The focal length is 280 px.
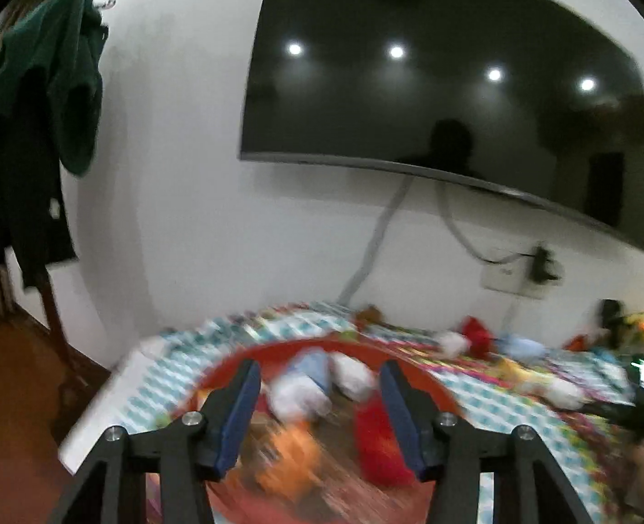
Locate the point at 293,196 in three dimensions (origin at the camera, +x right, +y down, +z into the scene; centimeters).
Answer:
(-5.8, -13.4, 55.9)

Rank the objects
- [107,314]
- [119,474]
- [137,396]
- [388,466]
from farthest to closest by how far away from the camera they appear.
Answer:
[107,314] > [137,396] > [388,466] > [119,474]

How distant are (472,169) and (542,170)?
14.1cm

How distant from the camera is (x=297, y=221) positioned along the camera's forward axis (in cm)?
57.1

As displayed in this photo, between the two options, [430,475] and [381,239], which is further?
[381,239]

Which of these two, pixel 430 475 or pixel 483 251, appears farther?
pixel 483 251

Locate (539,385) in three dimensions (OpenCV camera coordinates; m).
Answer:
(0.372, 0.197, 0.335)

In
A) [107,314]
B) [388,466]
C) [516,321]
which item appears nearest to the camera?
[388,466]

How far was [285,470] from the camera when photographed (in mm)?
174

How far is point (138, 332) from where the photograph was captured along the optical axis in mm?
768

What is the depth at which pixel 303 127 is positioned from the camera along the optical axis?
0.427 m

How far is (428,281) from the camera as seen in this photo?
1.772 feet

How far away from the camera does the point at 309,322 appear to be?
488mm

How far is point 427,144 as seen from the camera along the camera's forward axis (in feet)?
1.287

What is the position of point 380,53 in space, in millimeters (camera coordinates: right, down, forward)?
(97, -351, 367)

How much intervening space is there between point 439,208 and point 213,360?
1.915ft

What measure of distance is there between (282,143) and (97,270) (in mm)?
810

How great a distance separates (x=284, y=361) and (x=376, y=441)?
0.666ft

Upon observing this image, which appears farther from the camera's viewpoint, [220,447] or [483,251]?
[483,251]

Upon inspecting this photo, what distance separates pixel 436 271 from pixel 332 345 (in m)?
0.266

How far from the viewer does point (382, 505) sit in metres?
0.184

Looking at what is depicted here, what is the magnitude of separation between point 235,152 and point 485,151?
0.489 meters

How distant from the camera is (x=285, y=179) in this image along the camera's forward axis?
0.554 m
